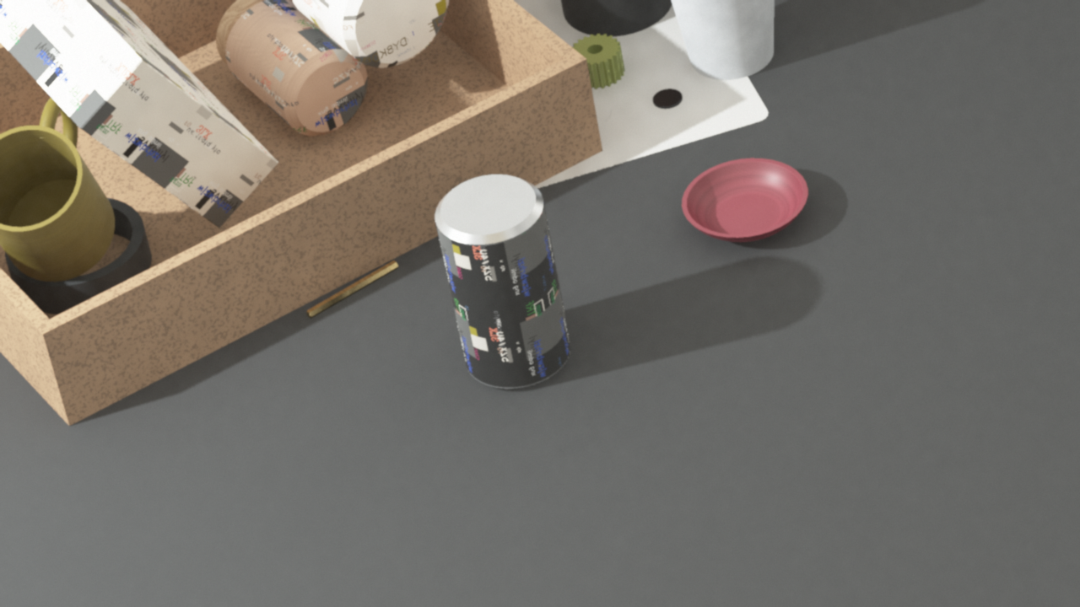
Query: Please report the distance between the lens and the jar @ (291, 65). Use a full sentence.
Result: In this image, the depth of the jar @ (291, 65) is roughly 9.3 ft.
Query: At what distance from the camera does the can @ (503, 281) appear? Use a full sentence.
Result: Relative to the camera, the can @ (503, 281) sits at a depth of 8.5 ft.
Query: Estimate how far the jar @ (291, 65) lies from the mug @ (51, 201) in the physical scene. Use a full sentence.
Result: The segment joining the mug @ (51, 201) and the jar @ (291, 65) has a length of 0.6 ft.
